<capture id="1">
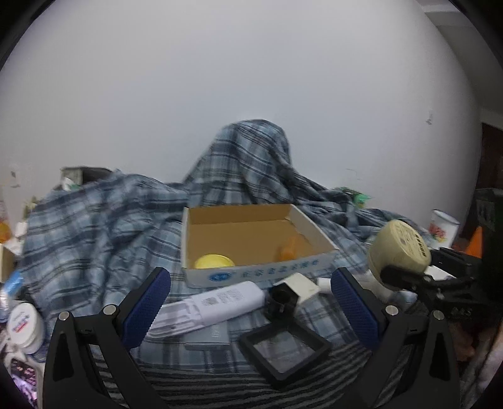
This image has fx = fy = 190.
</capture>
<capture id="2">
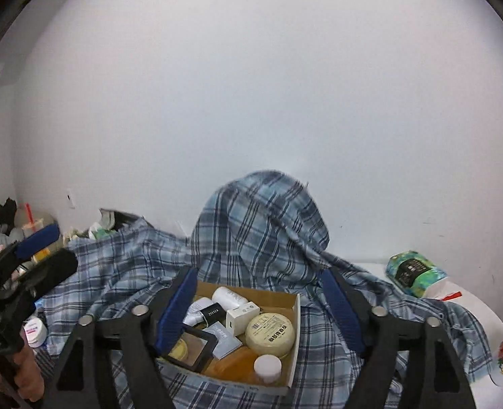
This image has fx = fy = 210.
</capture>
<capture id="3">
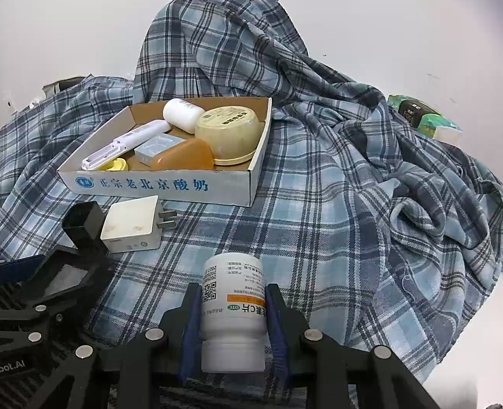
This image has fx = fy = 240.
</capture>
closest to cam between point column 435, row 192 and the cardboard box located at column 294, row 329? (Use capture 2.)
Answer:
The cardboard box located at column 294, row 329.
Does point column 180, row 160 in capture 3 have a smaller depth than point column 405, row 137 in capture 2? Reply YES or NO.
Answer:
YES.
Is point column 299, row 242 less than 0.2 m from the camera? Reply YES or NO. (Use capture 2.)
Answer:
NO.
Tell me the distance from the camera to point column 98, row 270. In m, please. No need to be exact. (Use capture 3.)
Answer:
About 0.15 m.
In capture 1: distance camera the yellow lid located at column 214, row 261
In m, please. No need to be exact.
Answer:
About 0.28 m.
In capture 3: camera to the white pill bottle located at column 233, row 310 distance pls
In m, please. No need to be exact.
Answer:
About 0.10 m.
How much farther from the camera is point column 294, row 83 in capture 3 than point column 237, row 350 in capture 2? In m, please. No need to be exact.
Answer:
0.10 m.
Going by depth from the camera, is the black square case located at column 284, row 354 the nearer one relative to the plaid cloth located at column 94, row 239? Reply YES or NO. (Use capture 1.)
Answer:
YES.
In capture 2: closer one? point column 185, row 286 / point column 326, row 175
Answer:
Point column 185, row 286.
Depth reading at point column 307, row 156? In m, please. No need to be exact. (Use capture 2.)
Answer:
About 0.45 m.
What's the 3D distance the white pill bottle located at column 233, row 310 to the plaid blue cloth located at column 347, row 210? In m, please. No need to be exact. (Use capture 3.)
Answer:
About 0.14 m.
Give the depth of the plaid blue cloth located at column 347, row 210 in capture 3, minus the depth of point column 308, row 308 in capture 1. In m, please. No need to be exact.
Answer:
-0.04 m.
